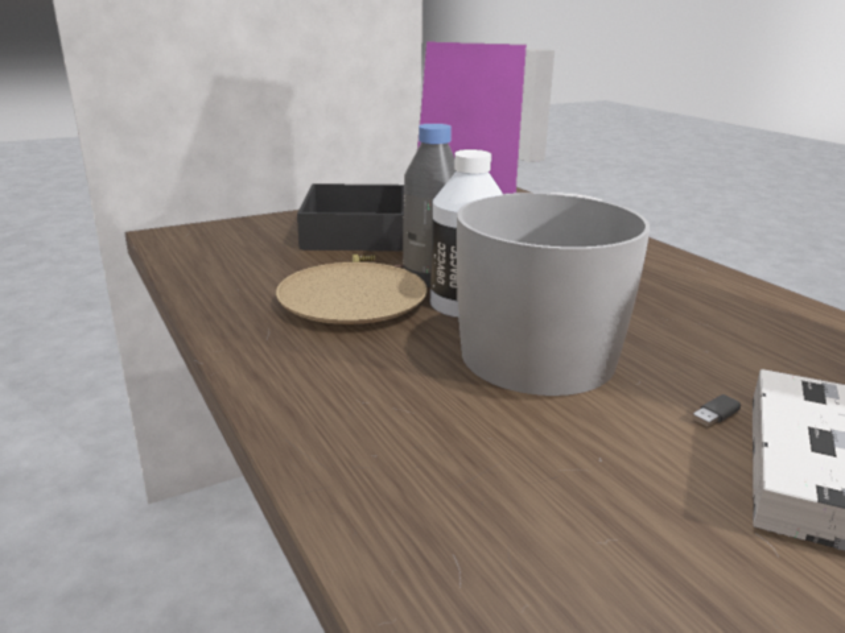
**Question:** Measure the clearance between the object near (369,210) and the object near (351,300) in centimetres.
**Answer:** 7.4

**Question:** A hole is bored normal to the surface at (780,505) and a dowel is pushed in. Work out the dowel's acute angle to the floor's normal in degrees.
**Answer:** 90

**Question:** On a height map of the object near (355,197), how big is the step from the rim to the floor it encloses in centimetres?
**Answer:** 3.8

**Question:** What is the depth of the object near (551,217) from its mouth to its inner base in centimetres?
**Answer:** 11.2

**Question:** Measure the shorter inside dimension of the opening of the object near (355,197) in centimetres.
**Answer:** 11.0

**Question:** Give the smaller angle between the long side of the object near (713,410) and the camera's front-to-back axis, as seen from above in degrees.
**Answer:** 51

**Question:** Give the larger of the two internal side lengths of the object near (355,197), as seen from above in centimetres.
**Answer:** 12.6

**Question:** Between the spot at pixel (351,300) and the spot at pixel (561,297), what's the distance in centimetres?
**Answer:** 24.1

